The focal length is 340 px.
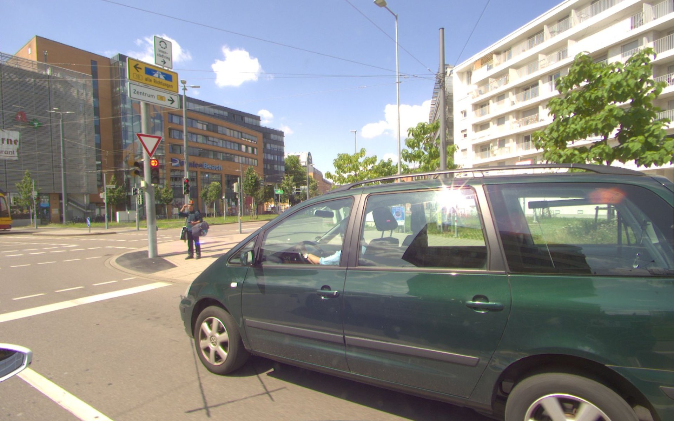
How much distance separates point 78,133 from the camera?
5751 centimetres

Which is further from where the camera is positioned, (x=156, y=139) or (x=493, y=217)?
(x=156, y=139)

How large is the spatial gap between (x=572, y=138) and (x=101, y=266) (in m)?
14.9

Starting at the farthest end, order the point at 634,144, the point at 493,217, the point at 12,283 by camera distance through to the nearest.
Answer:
the point at 634,144
the point at 12,283
the point at 493,217

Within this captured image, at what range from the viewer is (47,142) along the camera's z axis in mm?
52586

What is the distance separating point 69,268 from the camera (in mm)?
9737

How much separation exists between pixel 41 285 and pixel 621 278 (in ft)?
32.5

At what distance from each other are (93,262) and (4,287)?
382cm

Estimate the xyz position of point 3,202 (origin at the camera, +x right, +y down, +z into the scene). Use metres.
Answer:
(-25.58, -1.03, 26.40)

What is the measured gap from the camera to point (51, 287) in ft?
23.5

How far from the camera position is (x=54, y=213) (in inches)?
2112

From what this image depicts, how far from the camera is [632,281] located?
2723 millimetres

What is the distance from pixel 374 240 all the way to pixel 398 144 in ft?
48.8

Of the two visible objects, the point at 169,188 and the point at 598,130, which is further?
the point at 169,188

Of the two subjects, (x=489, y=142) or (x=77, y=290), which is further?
(x=489, y=142)

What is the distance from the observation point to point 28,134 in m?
50.7

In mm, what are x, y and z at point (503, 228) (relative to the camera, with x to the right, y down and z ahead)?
(980, 68, 2039)

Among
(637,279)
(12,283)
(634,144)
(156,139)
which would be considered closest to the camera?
(637,279)

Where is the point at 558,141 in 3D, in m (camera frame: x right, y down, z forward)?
(7.52, -2.47, 11.74)

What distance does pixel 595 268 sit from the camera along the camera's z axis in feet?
9.54

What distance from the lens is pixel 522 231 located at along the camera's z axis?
1.95m

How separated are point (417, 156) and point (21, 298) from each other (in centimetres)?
1664

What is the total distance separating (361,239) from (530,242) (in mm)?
1085
